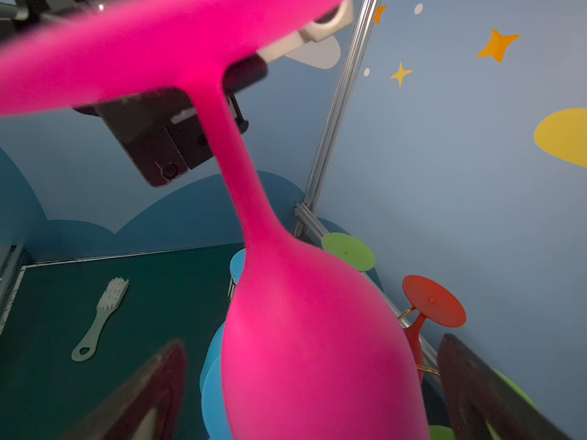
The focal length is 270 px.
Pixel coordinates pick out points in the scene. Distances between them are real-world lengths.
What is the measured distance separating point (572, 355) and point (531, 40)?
1.527ft

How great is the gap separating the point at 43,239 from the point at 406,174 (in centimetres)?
84.4

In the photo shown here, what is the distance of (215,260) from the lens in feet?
2.43

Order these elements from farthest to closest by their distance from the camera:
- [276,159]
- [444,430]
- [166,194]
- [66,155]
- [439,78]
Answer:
1. [276,159]
2. [166,194]
3. [66,155]
4. [439,78]
5. [444,430]

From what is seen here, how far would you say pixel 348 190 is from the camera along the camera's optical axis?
2.591 ft

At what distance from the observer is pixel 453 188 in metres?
0.53

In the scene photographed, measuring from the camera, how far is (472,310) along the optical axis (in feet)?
1.69

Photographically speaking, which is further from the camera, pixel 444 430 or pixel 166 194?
pixel 166 194

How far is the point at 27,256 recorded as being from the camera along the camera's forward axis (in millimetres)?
635

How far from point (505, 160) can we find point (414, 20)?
0.37 m

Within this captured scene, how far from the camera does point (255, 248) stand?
0.08 metres

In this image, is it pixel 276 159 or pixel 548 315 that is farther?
pixel 276 159

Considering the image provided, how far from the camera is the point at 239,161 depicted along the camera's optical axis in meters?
0.07

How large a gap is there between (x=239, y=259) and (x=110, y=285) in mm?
436

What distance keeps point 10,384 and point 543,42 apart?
37.13 inches

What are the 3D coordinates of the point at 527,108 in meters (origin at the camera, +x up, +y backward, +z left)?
(0.173, -0.412, -0.389)

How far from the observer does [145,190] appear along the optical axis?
681 millimetres

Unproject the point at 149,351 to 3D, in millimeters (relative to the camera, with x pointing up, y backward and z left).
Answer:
(-217, -512, 254)

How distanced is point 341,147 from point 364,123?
11.0 centimetres

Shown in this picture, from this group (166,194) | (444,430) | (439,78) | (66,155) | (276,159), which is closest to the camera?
(444,430)

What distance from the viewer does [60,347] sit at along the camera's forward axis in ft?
1.59

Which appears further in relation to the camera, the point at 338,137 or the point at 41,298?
the point at 338,137

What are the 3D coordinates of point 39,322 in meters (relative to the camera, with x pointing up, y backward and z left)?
(-0.166, -0.508, 0.442)
